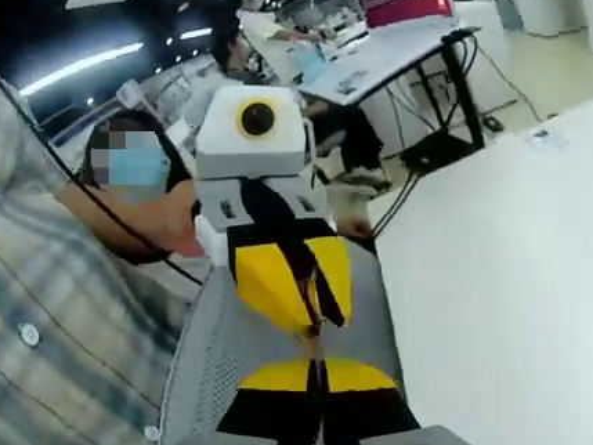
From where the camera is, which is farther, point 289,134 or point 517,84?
point 517,84

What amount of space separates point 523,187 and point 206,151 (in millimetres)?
373

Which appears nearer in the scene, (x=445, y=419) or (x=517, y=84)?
(x=445, y=419)

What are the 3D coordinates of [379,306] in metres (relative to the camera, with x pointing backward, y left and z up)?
(-0.328, -0.098, -0.099)

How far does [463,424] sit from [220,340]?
221mm

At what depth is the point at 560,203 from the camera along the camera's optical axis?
0.801 ft

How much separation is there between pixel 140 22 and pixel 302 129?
455.0cm

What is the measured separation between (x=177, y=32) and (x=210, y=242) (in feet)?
17.37

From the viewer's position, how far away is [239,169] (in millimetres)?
193

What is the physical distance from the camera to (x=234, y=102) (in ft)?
0.57

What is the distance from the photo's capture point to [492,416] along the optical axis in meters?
0.16

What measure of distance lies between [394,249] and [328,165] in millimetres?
1610

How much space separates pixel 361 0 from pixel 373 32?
99mm

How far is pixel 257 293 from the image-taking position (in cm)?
12.0

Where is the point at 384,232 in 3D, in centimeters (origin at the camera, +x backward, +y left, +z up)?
(-39.8, -12.4, -1.4)

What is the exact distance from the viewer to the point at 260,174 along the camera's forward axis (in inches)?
7.89

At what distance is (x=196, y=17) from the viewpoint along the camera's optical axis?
3.70m

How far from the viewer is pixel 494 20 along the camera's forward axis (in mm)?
1171

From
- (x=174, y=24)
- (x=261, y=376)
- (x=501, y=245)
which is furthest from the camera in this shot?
(x=174, y=24)

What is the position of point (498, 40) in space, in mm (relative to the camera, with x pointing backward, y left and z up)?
(-1260, -1253, 1187)

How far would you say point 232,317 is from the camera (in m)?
0.24

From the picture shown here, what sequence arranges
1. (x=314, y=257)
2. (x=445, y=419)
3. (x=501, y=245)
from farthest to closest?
(x=501, y=245)
(x=445, y=419)
(x=314, y=257)

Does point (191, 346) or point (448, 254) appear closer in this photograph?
point (191, 346)
